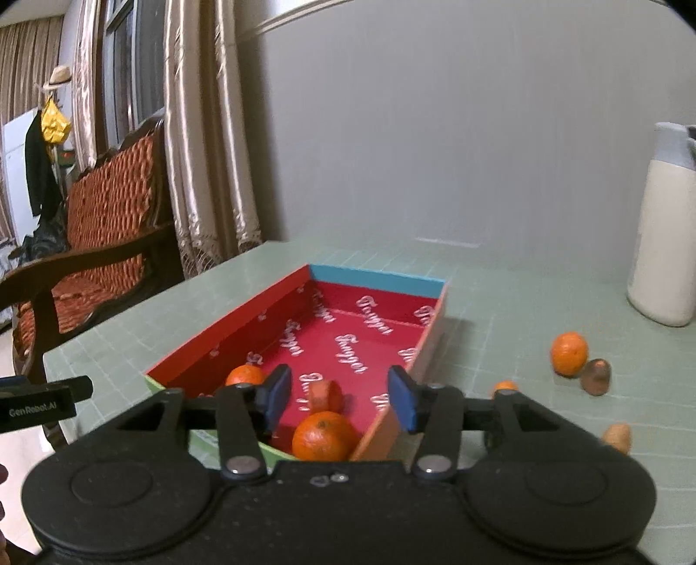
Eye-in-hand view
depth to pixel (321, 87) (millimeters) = 570
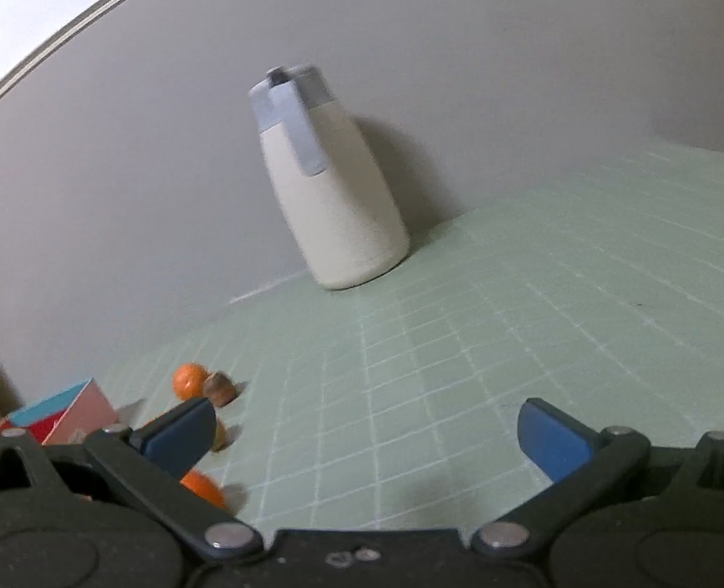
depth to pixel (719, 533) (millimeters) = 45
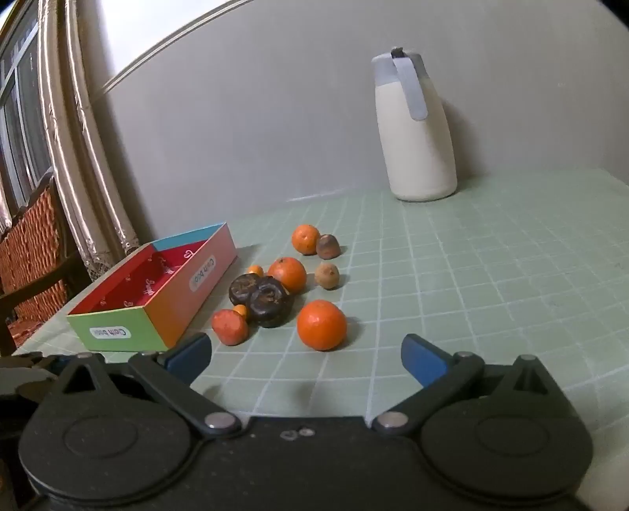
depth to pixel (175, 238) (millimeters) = 482
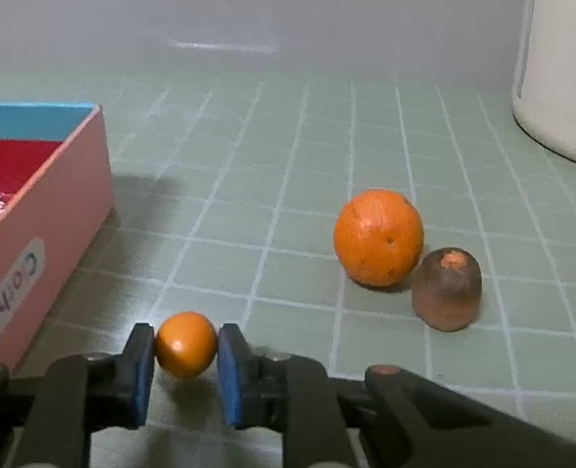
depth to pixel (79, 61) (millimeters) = 482
